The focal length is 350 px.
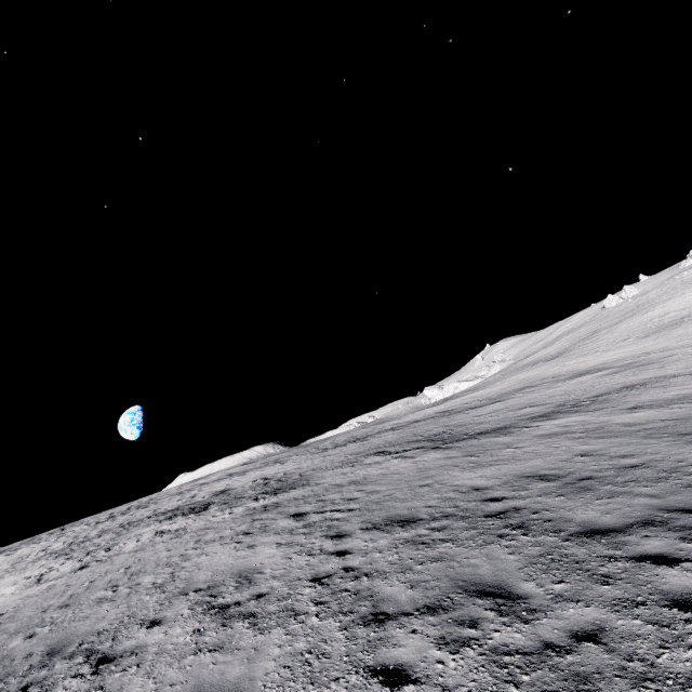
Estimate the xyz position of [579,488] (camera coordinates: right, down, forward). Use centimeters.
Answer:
(560, 342, 831)

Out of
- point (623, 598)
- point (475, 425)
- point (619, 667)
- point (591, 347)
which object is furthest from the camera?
point (591, 347)

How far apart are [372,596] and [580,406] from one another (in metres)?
18.6

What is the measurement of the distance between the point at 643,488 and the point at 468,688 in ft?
20.8

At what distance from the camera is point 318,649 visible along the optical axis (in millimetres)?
5012

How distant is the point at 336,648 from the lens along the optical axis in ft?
16.2

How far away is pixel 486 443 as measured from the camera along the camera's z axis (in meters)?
16.3

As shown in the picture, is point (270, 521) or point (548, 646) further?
point (270, 521)

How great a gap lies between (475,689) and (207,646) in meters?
4.58

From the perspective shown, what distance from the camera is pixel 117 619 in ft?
26.8

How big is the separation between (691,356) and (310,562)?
32.0 metres

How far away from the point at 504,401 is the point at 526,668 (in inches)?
1159

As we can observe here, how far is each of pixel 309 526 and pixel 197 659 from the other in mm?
5511

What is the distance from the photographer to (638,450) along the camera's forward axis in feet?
32.7

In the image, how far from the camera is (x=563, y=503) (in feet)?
25.2

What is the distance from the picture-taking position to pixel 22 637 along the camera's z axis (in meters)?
8.89

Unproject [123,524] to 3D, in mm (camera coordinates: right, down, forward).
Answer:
(-18112, 14586, 28203)

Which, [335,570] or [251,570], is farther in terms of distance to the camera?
[251,570]

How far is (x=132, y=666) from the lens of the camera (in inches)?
233

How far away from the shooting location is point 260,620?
20.5ft

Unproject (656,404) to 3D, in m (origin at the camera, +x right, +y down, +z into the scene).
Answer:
(13.63, 2.58, 15.17)

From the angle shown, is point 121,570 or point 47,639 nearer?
point 47,639

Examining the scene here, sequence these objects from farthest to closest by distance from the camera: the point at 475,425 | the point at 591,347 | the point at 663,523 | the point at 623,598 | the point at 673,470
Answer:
the point at 591,347 > the point at 475,425 > the point at 673,470 > the point at 663,523 > the point at 623,598
